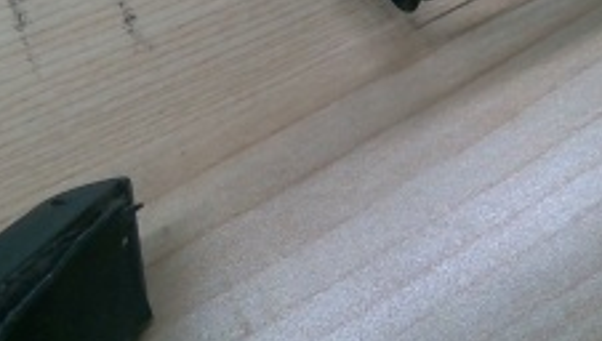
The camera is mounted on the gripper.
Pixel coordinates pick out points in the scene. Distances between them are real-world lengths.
A straight line from the point at (190, 305) to the point at (6, 51) would be 70 mm long.
The distance from the camera to the point at (270, 241) comes out to 104 mm.
The distance from the camera to the point at (526, 190) comes out to 103 mm.
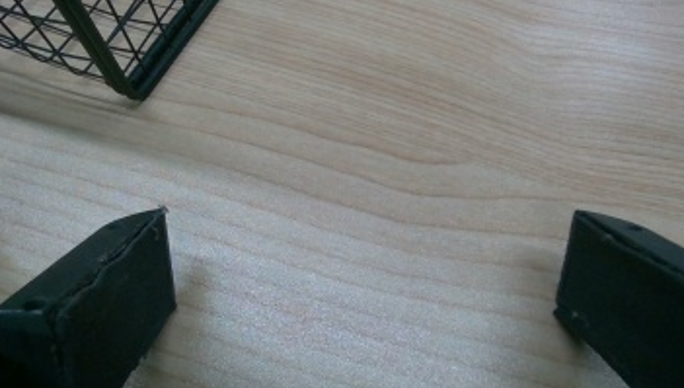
A straight line from the point at (423, 143) to the point at (523, 51) would be 50 mm long.
The distance from the camera to the point at (425, 363) comes out to 91 mm.
The distance from the camera to the point at (492, 219) comes out to 108 mm.
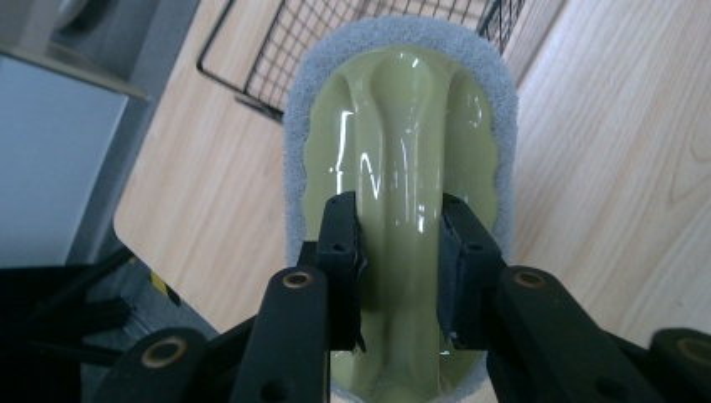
A straight line from the point at (299, 151) to the point at (160, 158) would be 361 mm long.
The distance from the camera to the point at (183, 79) comes out to 413 mm.
The distance from the camera to the point at (160, 158) comes out to 424 mm.
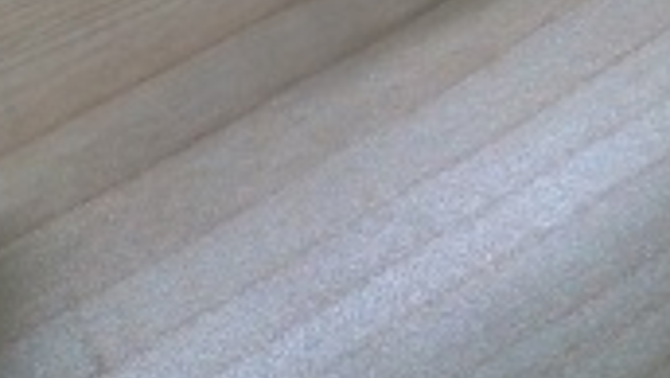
A straight line from the point at (103, 157) to the point at (146, 48) would be 17 mm long.
The distance from the camera to the point at (640, 200) comes out to 109 mm.
The distance from the camera to the point at (403, 68) comes out to 114 mm.
